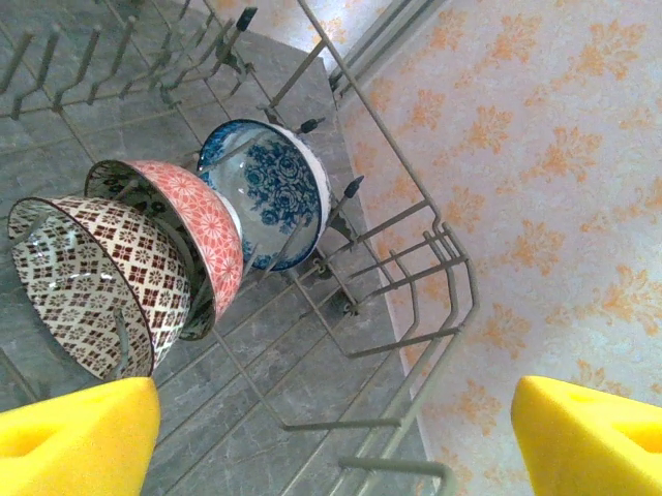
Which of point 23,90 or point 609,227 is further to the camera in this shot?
point 609,227

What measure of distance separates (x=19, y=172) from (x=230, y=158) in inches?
5.93

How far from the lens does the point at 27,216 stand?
0.221m

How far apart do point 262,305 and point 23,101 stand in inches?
9.83

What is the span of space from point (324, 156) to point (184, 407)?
32.3cm

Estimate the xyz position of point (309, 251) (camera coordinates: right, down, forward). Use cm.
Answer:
(-1.8, 0.5, 29.4)

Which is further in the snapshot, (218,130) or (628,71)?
(628,71)

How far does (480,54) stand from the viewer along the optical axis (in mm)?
456

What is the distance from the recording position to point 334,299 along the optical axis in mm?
410

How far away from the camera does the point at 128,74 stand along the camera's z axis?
0.377 metres

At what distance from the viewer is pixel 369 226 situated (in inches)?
23.08

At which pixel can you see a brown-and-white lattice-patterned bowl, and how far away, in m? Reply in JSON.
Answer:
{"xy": [93, 284], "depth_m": 0.269}

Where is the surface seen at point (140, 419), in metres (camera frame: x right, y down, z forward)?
(-0.042, 0.037, 0.086)

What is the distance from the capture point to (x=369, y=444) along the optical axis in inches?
8.89

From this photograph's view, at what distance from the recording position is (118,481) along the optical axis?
7.8 centimetres

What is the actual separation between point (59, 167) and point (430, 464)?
32.8 cm

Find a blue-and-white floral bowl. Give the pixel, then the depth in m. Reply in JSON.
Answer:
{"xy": [274, 191], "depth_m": 0.348}

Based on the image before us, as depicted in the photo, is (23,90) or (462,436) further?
(462,436)

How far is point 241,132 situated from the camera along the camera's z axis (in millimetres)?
304
